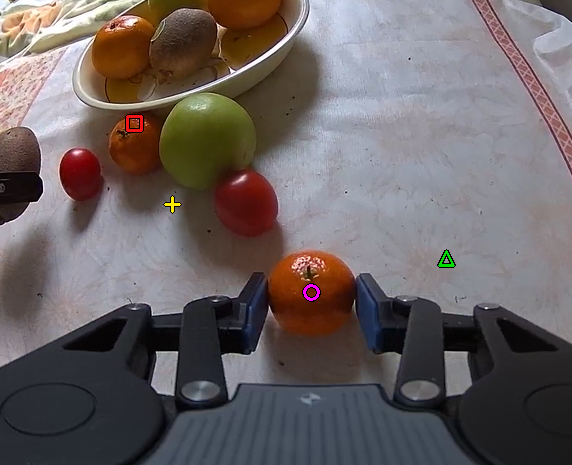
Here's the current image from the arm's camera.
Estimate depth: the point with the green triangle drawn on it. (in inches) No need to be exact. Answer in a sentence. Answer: The point with the green triangle drawn on it sits about 7 inches away.
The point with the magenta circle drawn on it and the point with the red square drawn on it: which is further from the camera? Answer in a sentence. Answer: It's the point with the red square drawn on it.
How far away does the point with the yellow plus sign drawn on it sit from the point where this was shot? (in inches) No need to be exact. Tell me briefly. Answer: 9 inches.
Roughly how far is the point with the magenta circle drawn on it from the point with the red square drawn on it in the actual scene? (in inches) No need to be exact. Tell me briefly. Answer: Somewhere around 6 inches.
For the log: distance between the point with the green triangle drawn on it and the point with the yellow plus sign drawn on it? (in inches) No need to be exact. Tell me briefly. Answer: Approximately 6 inches.
